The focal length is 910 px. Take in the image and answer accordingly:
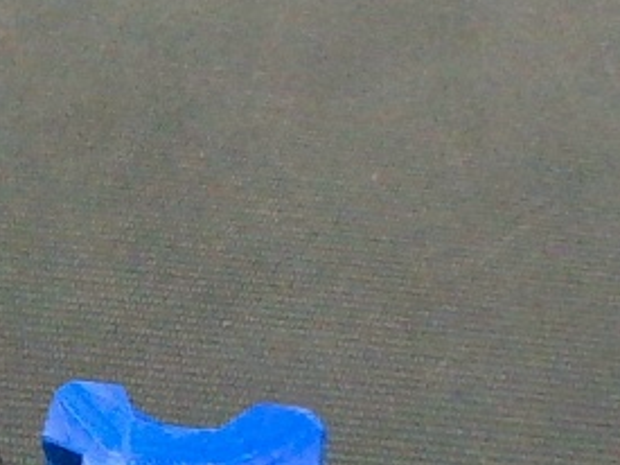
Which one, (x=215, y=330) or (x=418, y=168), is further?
(x=418, y=168)

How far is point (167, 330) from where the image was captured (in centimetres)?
24.7

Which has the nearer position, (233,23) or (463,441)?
(463,441)

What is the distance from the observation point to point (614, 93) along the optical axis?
12.70 inches

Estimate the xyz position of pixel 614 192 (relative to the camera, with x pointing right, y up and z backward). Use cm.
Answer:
(9.9, 1.3, -29.1)

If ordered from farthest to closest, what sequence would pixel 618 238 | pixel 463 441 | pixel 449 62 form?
1. pixel 449 62
2. pixel 618 238
3. pixel 463 441

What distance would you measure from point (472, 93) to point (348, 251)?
0.282ft

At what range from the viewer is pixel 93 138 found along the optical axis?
0.945 feet

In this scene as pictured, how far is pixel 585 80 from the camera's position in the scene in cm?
32.6

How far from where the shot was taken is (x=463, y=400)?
0.240 m

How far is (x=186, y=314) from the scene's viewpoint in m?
0.250

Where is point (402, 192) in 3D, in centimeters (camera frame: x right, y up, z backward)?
(2.9, 1.3, -28.4)

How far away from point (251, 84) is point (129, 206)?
0.220ft

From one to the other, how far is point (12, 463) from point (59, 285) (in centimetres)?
5.5

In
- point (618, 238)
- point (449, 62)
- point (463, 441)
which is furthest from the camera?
point (449, 62)

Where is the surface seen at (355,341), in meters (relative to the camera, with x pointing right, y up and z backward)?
(0.012, -0.030, -0.249)

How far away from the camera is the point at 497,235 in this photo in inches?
10.88

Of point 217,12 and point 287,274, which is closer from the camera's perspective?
point 287,274

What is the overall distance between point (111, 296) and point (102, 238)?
2.1 centimetres

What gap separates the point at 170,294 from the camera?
9.99 inches

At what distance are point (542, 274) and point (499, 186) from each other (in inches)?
1.38

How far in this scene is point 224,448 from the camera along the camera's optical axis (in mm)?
129

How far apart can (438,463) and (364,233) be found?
0.245 ft
